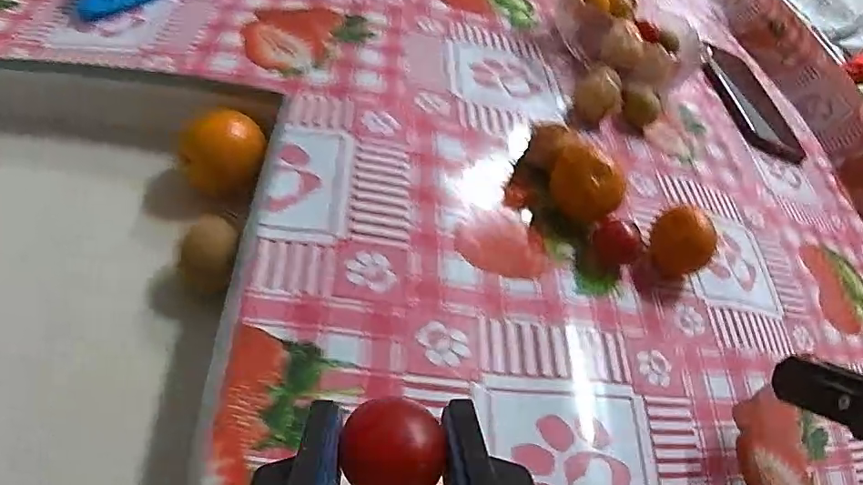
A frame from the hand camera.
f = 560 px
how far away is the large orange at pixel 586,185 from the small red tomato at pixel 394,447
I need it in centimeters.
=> 18.4 cm.
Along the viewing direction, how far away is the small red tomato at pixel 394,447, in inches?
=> 4.0 in.
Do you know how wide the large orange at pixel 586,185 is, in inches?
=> 1.4 in.
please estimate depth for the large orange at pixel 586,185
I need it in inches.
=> 9.6 in.
